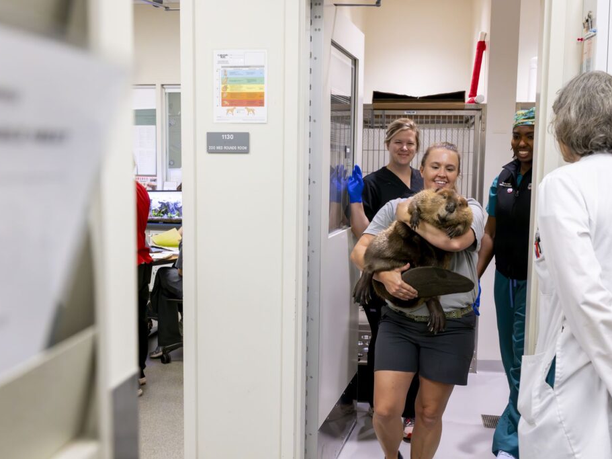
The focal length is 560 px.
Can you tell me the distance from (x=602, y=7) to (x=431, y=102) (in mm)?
2150

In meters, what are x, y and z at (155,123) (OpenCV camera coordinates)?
(-1.74, -1.22, 6.56)

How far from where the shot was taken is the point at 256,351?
2282 millimetres

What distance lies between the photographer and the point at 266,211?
87.4 inches

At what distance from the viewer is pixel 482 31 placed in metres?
4.59

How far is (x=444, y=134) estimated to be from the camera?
13.0ft

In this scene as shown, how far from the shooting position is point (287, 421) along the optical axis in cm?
228

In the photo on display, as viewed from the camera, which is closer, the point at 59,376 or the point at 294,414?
the point at 59,376

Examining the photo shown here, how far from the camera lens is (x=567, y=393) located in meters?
1.51

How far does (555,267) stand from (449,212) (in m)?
0.77

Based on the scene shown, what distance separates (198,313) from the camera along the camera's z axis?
2.31 meters

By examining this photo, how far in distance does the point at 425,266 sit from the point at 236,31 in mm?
1195

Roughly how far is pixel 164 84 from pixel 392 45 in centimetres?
259

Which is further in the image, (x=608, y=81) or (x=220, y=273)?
(x=220, y=273)

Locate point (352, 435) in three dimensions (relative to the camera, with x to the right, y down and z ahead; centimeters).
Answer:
(27, 121, 330)

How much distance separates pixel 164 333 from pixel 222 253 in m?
2.40

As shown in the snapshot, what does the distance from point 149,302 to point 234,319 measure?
2.49 metres

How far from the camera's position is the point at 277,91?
2.17 meters

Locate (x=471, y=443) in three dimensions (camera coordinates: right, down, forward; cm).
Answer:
(94, 121, 318)

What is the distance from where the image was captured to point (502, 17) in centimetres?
394

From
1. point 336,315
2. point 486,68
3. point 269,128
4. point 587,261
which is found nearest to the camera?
point 587,261

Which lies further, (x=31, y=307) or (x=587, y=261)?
(x=587, y=261)

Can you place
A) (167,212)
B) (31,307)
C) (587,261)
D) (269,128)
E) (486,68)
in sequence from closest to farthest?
(31,307)
(587,261)
(269,128)
(486,68)
(167,212)
